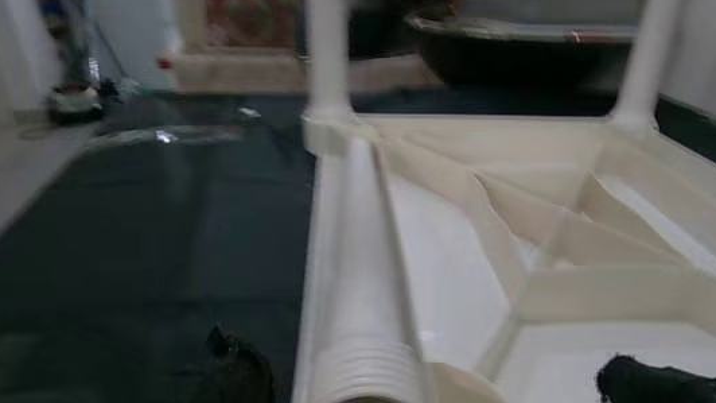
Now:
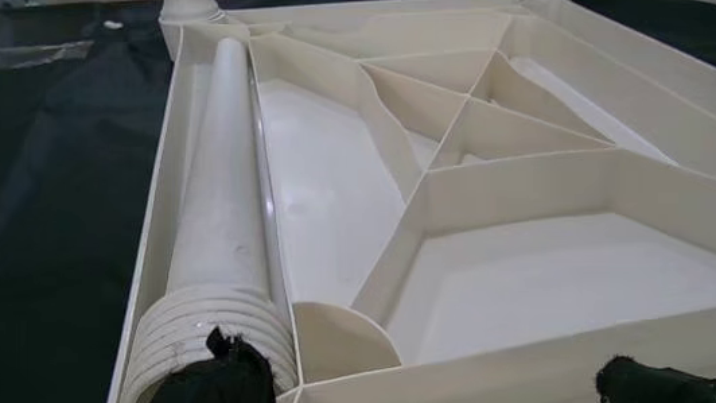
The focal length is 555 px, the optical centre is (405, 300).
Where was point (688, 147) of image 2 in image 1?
out of view
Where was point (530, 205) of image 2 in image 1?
[617, 308]
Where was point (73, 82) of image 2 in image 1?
[230, 160]
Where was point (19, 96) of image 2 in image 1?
[189, 168]
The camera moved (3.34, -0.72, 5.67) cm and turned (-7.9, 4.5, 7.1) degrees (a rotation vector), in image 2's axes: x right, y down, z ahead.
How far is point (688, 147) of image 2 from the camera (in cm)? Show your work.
Same point in image 1: out of view, so can't triangulate
Estimated depth ≈ 30.8 cm
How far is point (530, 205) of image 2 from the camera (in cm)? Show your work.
Same point in image 1: (617, 308)
Lens distortion: small
Corrected for the turn = (617, 308) rotated by (7.9, -4.5, -7.1) degrees = (565, 209)
Parallax in x = 565 - 530 = 35 px
Pixels from centre = 565 - 405 = 160 px
Depth = (focal length · move right - pixels from centre · move ahead) / parallax = (555 · 3.34 - 160 · 5.67) / 35 = (1853.7 - 907.2) / 35 = 946.5 / 35 = 27.0 cm
